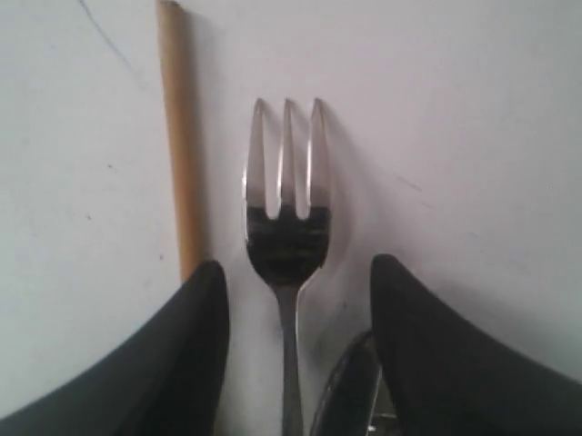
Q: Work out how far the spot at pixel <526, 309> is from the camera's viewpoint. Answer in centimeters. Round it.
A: 14 cm
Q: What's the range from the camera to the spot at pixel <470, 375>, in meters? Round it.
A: 0.07 m
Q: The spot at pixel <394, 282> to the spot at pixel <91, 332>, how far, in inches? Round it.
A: 4 in
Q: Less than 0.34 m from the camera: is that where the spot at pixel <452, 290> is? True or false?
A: true
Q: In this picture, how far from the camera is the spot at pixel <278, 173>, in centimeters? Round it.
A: 13 cm
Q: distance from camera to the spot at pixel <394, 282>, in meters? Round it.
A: 0.10 m
